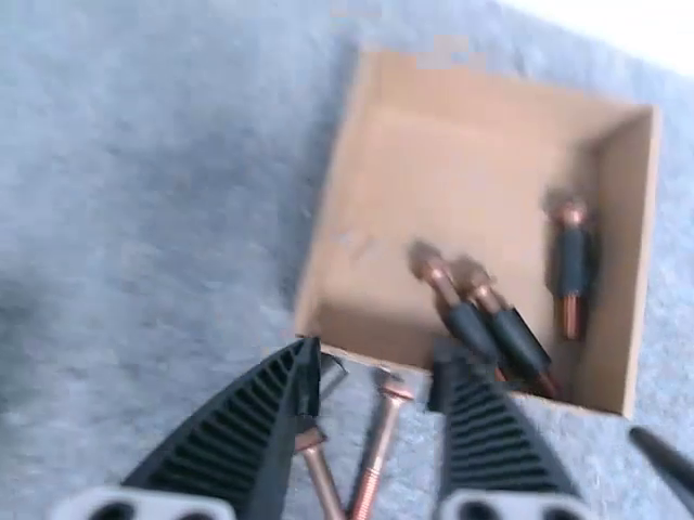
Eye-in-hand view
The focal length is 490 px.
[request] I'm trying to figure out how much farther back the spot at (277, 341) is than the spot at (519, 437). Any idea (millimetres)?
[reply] 174
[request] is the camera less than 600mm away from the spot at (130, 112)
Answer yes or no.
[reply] yes
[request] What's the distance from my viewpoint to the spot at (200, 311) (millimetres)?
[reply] 269
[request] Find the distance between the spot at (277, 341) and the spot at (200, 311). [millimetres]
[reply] 46
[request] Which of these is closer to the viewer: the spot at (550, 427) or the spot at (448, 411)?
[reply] spot at (448, 411)
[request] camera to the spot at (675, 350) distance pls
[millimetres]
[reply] 263
